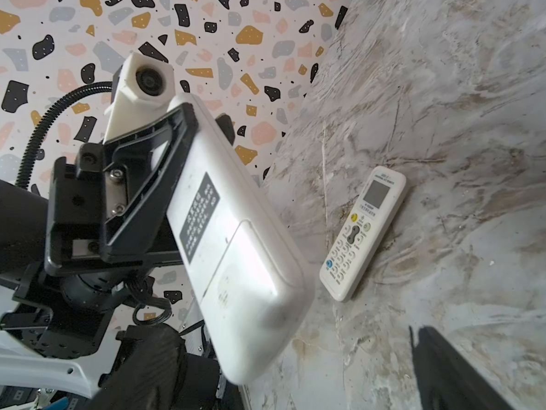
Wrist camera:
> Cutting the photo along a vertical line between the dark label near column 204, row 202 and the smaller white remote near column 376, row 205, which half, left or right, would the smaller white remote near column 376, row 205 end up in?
Right.
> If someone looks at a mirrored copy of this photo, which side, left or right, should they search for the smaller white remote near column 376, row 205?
Left.
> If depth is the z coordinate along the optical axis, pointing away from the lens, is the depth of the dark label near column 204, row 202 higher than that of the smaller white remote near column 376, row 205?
No.
